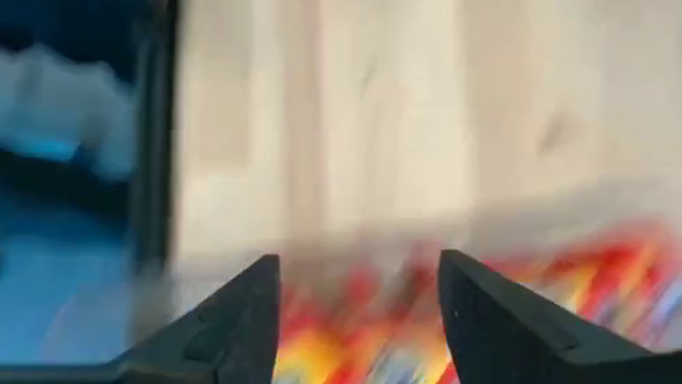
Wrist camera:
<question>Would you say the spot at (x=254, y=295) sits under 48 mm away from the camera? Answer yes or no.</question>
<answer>no</answer>
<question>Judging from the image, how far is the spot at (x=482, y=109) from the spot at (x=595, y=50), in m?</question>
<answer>approximately 0.08 m</answer>
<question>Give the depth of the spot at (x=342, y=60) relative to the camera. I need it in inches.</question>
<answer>approximately 11 in</answer>
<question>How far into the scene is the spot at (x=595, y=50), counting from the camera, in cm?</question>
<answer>approximately 28 cm</answer>
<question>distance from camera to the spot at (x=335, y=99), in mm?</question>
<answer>approximately 280 mm</answer>
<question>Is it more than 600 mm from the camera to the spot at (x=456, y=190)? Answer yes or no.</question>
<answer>no</answer>
